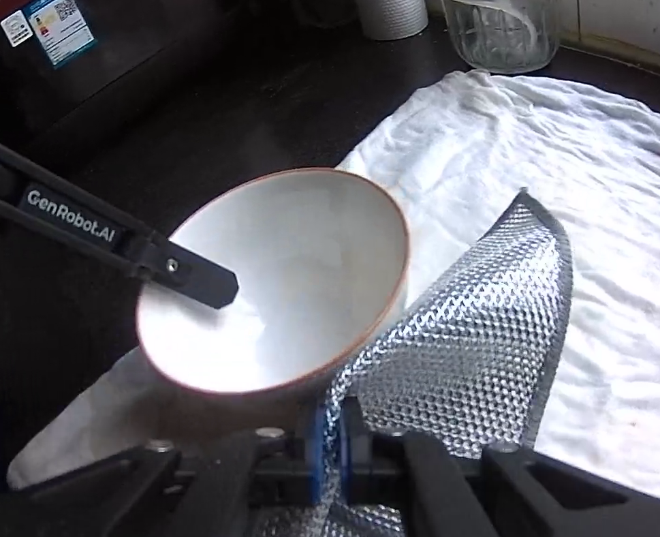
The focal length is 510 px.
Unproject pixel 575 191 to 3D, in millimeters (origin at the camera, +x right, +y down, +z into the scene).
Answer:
(133, -42, 251)

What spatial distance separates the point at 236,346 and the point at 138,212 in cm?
21.2

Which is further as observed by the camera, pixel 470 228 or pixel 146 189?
pixel 146 189

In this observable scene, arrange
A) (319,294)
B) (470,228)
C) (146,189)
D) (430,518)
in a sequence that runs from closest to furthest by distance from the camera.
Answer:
(430,518) < (319,294) < (470,228) < (146,189)

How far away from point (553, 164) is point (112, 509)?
0.916 feet

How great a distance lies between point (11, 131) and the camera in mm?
367

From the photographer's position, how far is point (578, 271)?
21.6cm

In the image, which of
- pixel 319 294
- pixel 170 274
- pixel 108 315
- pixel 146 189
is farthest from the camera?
pixel 146 189

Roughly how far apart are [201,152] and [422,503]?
36.6 cm

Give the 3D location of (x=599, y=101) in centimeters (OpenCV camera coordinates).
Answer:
(17.9, -11.3, 29.2)

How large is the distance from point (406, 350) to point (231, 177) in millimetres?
249

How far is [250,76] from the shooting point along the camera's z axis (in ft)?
1.53

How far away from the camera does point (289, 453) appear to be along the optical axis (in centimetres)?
9.3

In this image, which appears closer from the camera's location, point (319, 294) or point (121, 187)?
point (319, 294)

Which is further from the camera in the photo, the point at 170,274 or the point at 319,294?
the point at 319,294

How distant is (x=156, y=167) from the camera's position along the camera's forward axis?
0.40 metres

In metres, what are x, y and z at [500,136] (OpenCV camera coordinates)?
(0.106, -0.083, 0.298)

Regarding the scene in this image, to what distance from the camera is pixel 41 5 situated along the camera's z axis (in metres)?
0.32

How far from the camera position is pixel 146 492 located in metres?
0.07

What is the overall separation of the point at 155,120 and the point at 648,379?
455mm

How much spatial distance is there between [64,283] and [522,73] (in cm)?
36.9

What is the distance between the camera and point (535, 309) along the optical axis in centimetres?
14.2

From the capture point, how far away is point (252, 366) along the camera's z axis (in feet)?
0.60
